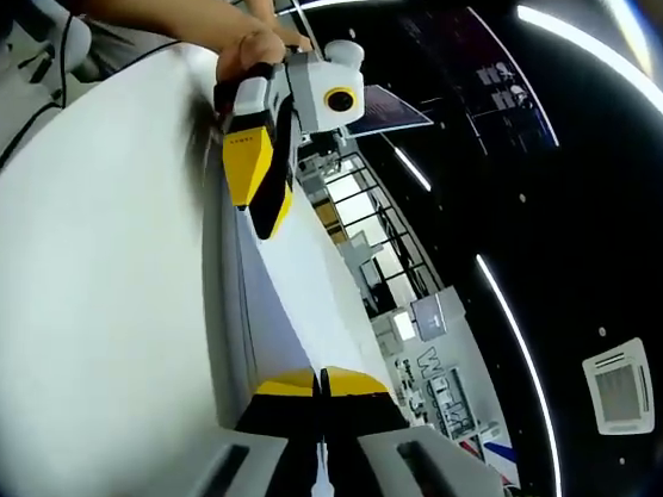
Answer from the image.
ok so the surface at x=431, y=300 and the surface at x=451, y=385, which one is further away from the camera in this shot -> surface at x=451, y=385
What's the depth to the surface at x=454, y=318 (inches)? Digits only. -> 187.0
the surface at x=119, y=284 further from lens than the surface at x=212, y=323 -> no
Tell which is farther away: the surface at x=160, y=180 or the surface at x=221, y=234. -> surface at x=221, y=234
